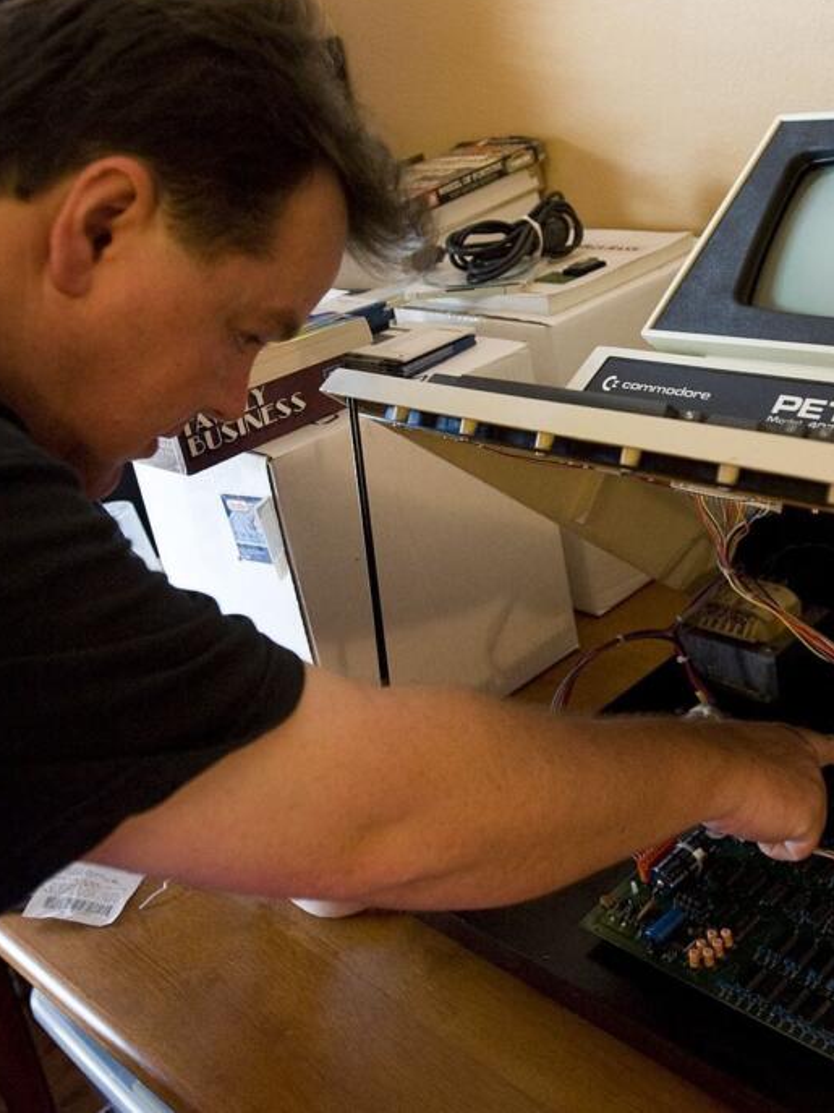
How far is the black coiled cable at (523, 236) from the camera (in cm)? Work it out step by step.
Opposite edges: (451, 268), (579, 215)
Actual span ≈ 15.6 cm
Span in pixels = sqrt((579 - 451)^2 + (268 - 215)^2) = 139 px
Focal length ≈ 1230 px
Depth = focal length * actual span / span in pixels = 1230 * 15.6 / 139 = 138.0 cm
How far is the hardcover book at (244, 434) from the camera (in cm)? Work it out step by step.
Opposite edges: (153, 462), (323, 392)
Actual span ≈ 16.0 cm
Span in pixels = sqrt((323 - 153)^2 + (462 - 392)^2) = 184 px
Depth = focal length * actual span / span in pixels = 1230 * 16.0 / 184 = 107.0 cm
